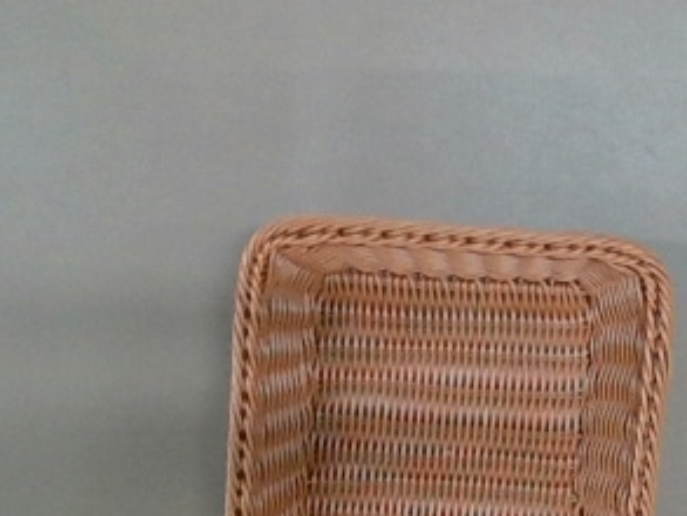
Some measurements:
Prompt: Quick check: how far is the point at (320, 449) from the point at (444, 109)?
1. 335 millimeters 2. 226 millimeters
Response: 2

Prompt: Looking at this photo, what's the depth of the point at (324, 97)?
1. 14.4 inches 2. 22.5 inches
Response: 2

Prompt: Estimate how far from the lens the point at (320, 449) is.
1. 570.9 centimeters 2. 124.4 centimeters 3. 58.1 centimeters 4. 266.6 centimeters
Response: 3

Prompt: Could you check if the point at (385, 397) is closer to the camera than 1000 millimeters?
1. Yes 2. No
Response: 1

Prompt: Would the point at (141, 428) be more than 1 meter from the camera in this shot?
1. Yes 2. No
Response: 2

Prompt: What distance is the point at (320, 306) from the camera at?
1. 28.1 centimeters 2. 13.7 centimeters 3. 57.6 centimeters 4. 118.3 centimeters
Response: 3

